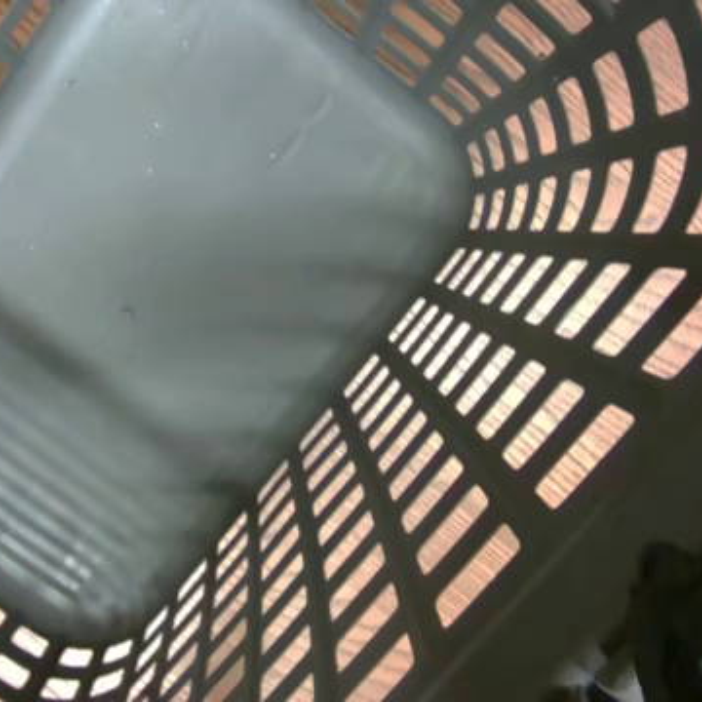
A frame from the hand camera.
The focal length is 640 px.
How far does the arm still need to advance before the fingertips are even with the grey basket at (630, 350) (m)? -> Roughly 0.062m
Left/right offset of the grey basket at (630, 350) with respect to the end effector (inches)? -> Right by 3.2in
